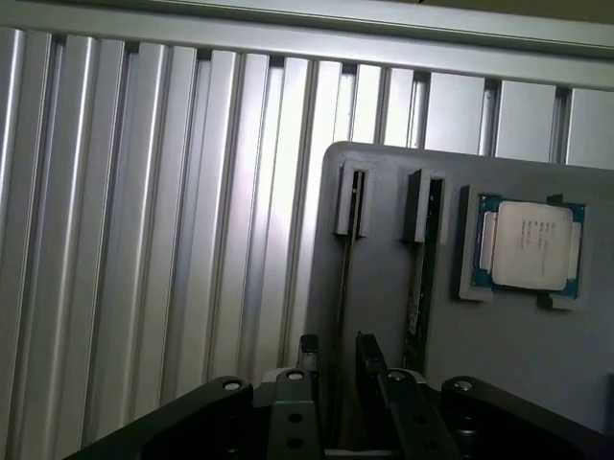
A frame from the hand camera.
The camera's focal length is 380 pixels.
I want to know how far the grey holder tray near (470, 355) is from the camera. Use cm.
Maybe 19.6 cm.

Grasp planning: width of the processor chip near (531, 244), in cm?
I'd put it at 3.9 cm.

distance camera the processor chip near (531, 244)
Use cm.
It's about 18.4 cm away.

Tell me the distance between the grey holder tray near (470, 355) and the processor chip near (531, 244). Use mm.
They're about 64 mm apart.

